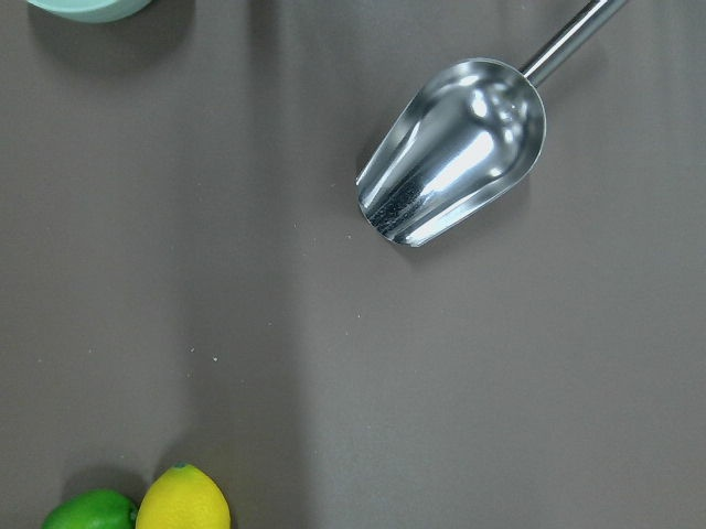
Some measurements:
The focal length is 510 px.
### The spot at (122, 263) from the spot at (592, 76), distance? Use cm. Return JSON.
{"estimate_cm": 39.5}

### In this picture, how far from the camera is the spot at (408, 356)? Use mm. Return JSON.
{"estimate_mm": 397}

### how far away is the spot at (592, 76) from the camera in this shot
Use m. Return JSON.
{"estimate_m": 0.394}

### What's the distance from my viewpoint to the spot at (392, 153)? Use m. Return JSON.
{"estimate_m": 0.375}

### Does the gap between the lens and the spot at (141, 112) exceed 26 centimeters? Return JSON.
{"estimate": true}

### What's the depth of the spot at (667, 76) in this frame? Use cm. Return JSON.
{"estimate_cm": 39.2}

